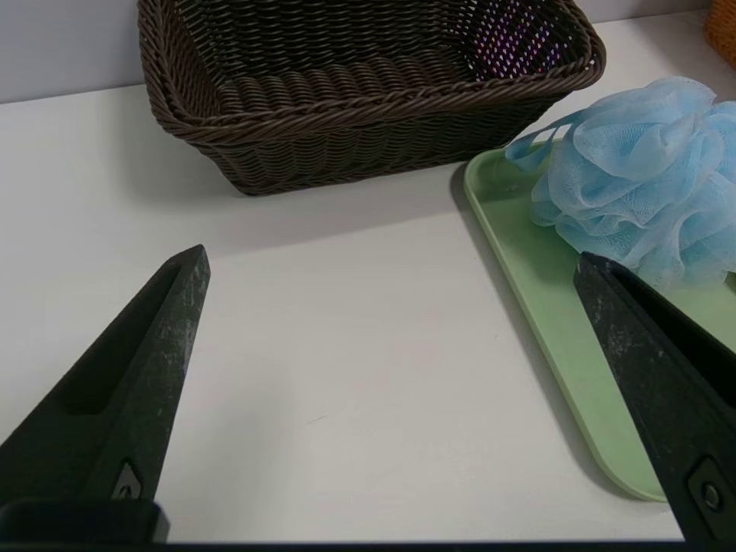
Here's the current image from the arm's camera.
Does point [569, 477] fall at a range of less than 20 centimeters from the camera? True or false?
false
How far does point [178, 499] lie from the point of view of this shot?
26.3 centimeters
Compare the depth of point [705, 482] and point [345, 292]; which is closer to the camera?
point [705, 482]
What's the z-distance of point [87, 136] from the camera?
41.0 centimeters
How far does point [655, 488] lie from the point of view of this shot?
27.4 centimeters
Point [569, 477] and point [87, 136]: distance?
44.1 centimeters
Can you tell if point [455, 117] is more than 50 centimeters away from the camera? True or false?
false
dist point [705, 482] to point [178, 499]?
25.8 centimeters
